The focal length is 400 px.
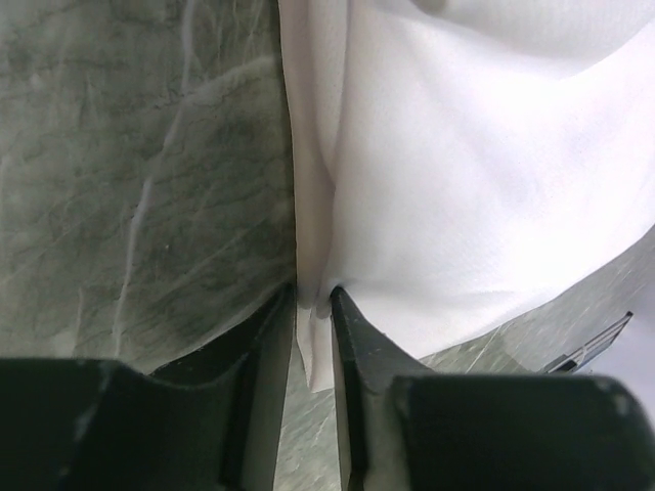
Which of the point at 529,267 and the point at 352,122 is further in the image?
the point at 529,267

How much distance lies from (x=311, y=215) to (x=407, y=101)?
1.86 inches

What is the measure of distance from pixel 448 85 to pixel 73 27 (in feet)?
0.329

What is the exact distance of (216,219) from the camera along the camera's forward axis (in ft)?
0.382

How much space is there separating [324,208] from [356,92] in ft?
0.127

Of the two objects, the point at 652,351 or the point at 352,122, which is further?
the point at 652,351

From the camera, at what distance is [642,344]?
2.249 ft

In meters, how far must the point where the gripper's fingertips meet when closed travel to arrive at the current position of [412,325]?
0.063

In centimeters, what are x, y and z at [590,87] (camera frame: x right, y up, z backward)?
(10.1, 6.1, -15.1)

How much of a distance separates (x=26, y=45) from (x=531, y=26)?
128mm

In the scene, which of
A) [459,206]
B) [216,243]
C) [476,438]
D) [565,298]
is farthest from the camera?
[565,298]

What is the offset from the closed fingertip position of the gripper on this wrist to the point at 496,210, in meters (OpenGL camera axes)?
(0.074, 0.033, -0.011)

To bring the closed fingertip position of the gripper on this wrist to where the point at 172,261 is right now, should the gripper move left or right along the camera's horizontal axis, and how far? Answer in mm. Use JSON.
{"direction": "left", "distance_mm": 39}

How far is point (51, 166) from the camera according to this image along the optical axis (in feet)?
0.282

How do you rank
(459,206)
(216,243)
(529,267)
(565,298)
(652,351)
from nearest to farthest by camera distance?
(216,243), (459,206), (529,267), (565,298), (652,351)

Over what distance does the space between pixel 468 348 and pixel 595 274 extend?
0.194 meters

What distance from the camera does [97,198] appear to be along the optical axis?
9.5 centimetres

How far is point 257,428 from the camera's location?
0.087m

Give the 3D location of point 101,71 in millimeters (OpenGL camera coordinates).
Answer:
(-46, 36, -82)

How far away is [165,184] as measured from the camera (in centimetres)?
10.2

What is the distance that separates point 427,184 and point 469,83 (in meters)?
0.035

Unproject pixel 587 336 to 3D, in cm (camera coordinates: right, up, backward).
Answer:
(37.5, -12.6, -56.7)

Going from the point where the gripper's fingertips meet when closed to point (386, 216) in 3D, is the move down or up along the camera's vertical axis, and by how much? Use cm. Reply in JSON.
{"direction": "up", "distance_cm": 2.9}

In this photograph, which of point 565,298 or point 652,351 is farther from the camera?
point 652,351

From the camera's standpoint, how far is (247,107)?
103 mm

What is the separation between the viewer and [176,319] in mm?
129

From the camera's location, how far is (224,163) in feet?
0.355
